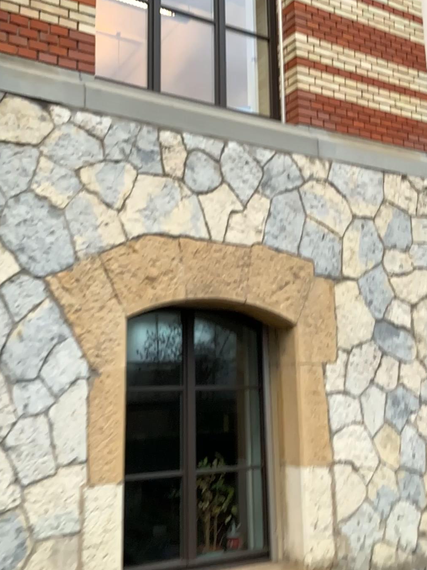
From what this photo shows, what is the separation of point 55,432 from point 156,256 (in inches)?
48.5

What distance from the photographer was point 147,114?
14.7 feet

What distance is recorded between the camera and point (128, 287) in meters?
4.20

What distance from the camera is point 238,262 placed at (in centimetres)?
464

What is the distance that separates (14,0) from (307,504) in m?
3.84

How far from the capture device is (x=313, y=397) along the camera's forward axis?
4805 mm

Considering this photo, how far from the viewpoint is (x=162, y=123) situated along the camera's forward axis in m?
4.53

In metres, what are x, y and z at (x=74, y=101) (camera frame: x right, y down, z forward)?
(-0.89, -1.17, 4.23)

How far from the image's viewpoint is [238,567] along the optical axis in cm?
468

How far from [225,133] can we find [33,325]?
6.40 feet

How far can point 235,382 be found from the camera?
501 centimetres

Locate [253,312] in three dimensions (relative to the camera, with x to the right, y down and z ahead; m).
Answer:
(0.28, 0.19, 4.77)

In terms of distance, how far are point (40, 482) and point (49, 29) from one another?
279 centimetres

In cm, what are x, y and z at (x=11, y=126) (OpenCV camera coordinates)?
(-121, -95, 398)

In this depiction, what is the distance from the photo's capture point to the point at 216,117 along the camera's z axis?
4.76 m

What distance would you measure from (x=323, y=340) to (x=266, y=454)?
911mm

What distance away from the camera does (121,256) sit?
421 cm
